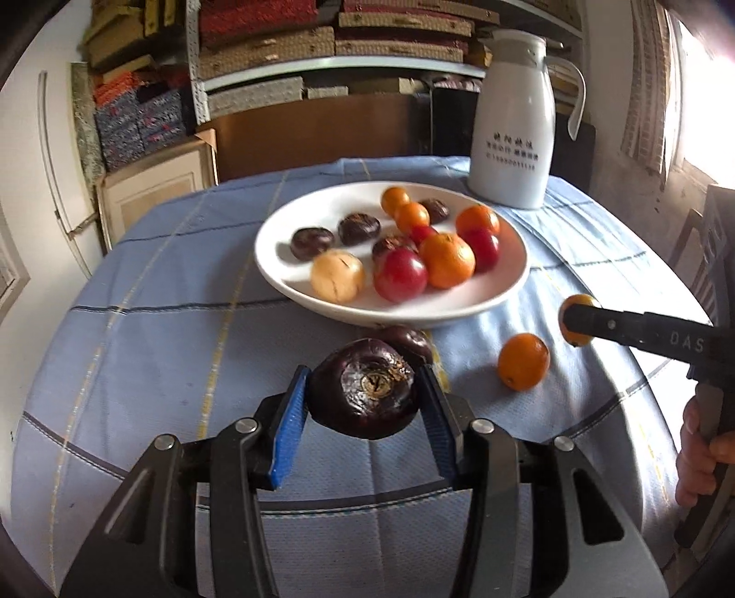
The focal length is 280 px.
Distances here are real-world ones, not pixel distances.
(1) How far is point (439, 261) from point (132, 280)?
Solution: 35.5 cm
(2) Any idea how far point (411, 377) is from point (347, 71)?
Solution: 126.7 cm
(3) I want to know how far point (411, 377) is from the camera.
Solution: 10.9 cm
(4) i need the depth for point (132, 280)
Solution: 26.9 cm
